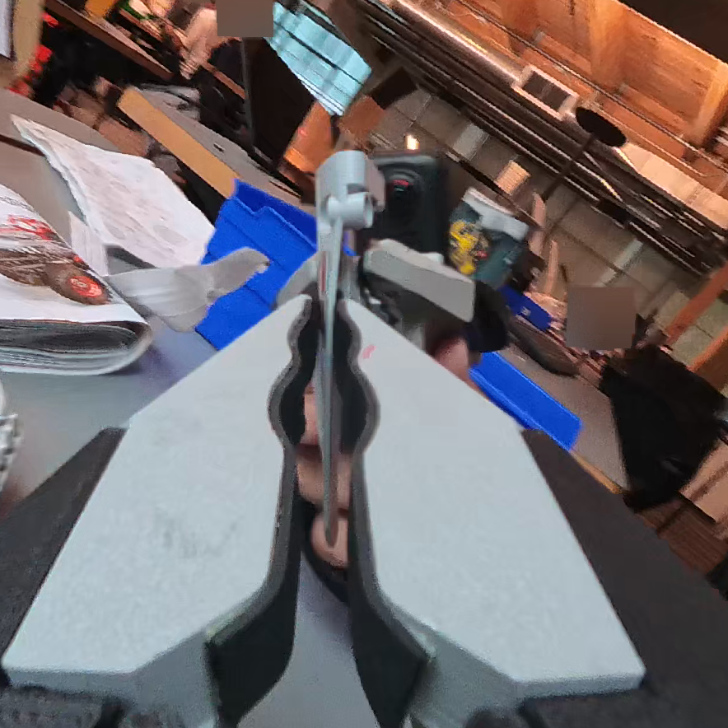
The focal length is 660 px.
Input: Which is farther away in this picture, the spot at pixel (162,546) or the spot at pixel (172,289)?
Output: the spot at pixel (172,289)
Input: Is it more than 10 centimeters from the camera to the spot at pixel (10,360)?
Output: yes
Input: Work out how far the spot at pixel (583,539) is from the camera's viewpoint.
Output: about 8.0 centimeters
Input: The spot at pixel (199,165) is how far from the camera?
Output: about 78.7 centimeters
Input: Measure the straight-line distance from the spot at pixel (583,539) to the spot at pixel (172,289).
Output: about 27.4 centimeters
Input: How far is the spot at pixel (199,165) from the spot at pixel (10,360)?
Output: about 56.2 centimeters
